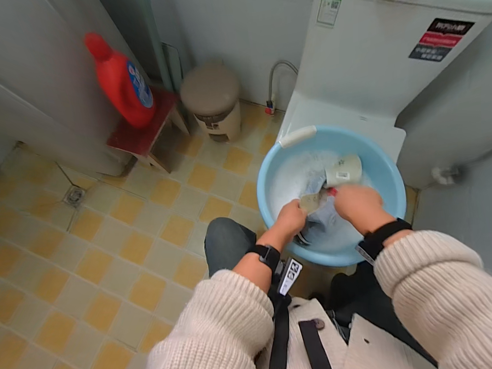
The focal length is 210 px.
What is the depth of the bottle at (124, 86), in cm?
81.4
